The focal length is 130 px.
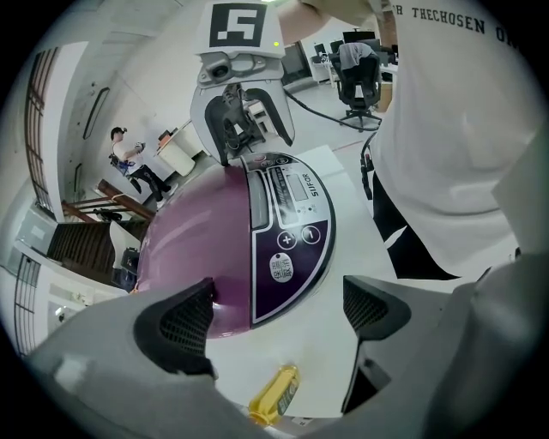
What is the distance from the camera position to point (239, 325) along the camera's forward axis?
0.259 ft

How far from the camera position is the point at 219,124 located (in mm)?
149

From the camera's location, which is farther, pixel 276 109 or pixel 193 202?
pixel 276 109

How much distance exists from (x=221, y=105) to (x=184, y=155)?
2867 millimetres

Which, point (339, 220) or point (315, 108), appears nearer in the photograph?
point (339, 220)

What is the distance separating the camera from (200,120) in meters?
0.126

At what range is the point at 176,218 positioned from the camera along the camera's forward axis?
0.110 m

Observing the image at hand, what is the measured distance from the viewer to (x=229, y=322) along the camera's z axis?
0.081 m

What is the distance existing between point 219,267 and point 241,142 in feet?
7.555

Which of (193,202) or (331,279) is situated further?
(331,279)

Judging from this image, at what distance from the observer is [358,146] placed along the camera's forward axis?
1.345 metres

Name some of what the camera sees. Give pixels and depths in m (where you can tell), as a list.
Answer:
- yellow bottle (274, 392)
- purple shell (193, 245): 0.097 m

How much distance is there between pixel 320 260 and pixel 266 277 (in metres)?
0.043

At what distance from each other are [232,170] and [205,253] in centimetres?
11.4

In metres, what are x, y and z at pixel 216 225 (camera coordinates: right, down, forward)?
(-0.055, 0.009, 0.111)

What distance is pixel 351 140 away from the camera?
143.2 cm

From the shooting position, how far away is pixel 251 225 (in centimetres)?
11.1

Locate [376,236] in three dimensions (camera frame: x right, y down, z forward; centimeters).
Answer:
(22.5, 4.7, 25.0)
